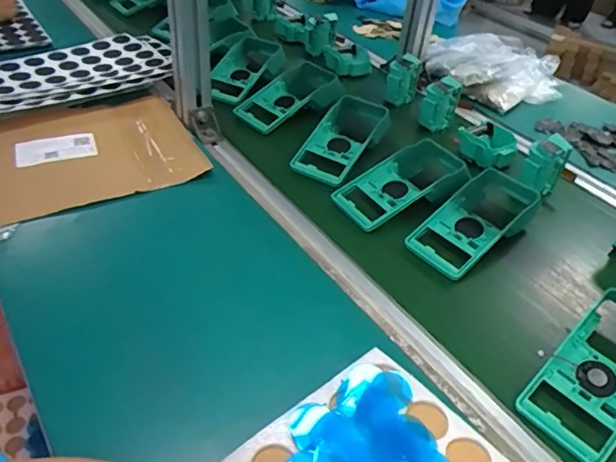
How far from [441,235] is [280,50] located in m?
0.520

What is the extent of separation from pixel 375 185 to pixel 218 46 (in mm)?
487

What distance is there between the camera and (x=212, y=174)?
2.289 feet

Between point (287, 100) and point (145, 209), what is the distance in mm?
329

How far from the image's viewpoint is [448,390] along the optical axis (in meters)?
0.478

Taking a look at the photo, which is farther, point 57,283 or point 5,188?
point 5,188

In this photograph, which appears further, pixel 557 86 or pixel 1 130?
pixel 557 86

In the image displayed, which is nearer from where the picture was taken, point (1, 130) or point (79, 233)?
point (79, 233)

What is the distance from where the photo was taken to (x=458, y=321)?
587mm

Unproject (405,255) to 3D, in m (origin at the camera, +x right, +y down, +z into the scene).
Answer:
(0.122, 0.031, 0.642)

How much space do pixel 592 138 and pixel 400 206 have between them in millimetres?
449

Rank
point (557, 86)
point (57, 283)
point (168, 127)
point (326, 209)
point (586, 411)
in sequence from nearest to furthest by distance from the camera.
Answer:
1. point (586, 411)
2. point (57, 283)
3. point (326, 209)
4. point (168, 127)
5. point (557, 86)

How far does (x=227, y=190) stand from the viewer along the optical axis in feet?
2.255

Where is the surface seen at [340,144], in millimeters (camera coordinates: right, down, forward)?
(48, -128, 771)

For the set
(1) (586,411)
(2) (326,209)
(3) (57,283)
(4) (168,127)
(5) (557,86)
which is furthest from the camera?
(5) (557,86)

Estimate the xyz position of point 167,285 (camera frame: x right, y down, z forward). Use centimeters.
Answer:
(-17.8, 7.0, 66.0)

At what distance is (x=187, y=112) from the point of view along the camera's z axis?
30.25 inches

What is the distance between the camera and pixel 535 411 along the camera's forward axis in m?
0.464

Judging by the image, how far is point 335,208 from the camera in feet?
2.281

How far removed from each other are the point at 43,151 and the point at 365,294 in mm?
486

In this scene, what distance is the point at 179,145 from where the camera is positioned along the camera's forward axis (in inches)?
30.21

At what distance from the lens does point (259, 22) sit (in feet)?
4.066

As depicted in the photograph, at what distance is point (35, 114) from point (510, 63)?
0.823 meters
